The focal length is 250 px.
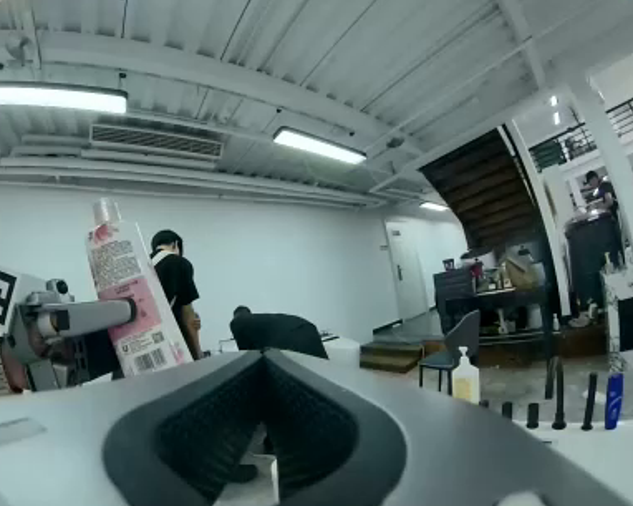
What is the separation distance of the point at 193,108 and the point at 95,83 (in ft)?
2.823

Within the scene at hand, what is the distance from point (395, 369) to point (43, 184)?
458.8cm

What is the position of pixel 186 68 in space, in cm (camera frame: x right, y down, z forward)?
(-82.6, -123.4, 126.5)

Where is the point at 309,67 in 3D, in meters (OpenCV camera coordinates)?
(-0.008, -1.471, 1.704)

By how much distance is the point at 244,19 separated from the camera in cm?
115.5

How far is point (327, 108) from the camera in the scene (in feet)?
6.865

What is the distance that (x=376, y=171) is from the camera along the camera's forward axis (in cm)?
374.3

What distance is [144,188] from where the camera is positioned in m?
2.353

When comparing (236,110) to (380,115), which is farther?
(380,115)

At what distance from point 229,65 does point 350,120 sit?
4.152ft

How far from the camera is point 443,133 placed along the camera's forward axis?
3.052m

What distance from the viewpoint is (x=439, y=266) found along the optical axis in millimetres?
6166

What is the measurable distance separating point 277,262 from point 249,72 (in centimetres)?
231.2

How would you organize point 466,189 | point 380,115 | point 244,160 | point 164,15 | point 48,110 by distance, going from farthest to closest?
1. point 466,189
2. point 244,160
3. point 380,115
4. point 48,110
5. point 164,15

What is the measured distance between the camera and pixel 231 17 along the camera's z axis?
1127mm

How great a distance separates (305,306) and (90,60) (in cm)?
342.9

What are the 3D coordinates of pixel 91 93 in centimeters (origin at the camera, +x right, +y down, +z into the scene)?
(-138.8, -101.1, 100.4)

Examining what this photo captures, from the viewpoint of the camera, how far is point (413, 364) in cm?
303.6

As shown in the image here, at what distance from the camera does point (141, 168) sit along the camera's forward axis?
1.977 metres

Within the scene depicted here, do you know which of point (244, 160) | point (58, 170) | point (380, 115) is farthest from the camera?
point (244, 160)

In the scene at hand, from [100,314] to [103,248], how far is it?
0.069 meters

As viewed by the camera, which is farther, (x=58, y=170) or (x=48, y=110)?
(x=58, y=170)

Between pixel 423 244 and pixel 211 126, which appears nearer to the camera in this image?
pixel 211 126
